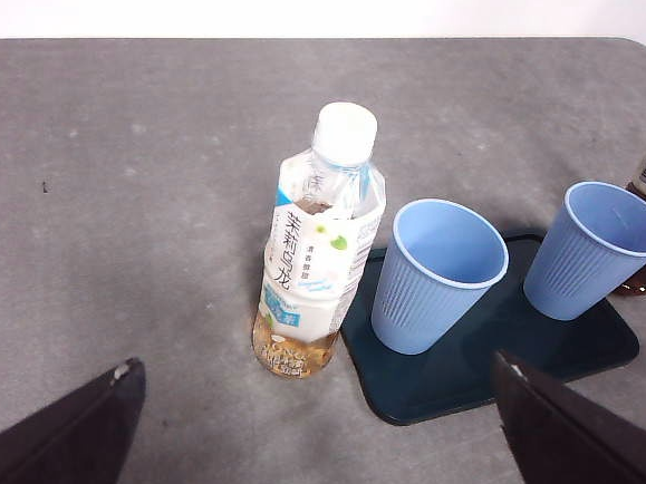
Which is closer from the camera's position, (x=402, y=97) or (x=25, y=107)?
(x=25, y=107)

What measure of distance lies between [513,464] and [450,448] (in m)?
0.05

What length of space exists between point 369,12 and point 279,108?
245 millimetres

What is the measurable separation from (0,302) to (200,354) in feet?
0.49

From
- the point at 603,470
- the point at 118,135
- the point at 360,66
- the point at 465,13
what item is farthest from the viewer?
the point at 465,13

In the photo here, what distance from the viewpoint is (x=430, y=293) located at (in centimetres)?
33.4

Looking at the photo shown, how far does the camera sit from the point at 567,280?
1.398ft

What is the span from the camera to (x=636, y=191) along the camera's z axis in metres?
0.46

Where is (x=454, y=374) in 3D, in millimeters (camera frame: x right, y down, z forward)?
(104, 105, 402)

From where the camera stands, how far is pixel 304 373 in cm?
37.1

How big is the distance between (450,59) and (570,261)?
46.5cm

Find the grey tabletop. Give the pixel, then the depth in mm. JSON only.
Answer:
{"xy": [123, 203], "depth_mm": 459}

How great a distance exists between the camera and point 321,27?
724 millimetres

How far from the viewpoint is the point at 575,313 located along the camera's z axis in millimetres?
457

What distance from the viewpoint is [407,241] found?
15.15 inches

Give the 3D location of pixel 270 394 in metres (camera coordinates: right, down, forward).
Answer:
(-0.038, 0.111, 0.367)

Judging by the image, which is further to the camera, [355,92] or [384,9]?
[384,9]

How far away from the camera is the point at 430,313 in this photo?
353 millimetres
